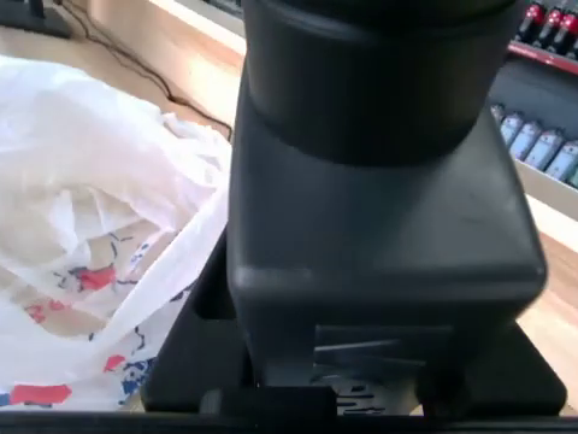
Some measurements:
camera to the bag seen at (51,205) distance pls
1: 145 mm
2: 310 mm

2: 310 mm

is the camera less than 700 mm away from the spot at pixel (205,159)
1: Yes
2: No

1: Yes

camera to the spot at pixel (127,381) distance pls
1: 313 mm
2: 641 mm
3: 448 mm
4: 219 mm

4: 219 mm

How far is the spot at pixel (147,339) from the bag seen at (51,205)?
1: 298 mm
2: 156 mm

2: 156 mm

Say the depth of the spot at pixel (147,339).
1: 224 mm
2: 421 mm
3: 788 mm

1: 224 mm

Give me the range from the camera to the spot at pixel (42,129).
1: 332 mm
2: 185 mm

1: 332 mm

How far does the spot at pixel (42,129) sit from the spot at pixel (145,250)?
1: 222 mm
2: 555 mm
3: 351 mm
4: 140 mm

4: 140 mm

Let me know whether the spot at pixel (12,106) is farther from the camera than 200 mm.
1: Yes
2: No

1: Yes

